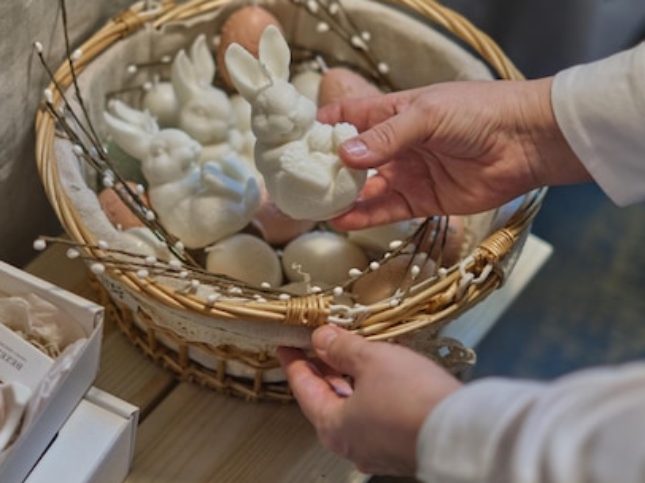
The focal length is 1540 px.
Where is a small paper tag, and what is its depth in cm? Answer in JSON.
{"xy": [0, 348], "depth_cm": 93.7}
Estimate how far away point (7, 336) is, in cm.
93.7
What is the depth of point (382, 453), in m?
0.875
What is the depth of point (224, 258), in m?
1.041
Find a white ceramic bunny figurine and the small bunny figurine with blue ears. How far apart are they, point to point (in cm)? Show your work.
White ceramic bunny figurine: pixel (293, 135), depth ~ 98.1 cm
Small bunny figurine with blue ears: pixel (186, 178), depth ~ 104.8 cm
Gap across the image ~ 7.5 cm
Depth gap = 104.8 - 98.1 = 6.7 cm
Straight-line distance = sqrt(gap across the image**2 + depth gap**2) = sqrt(7.5**2 + 6.7**2) = 10.1 cm
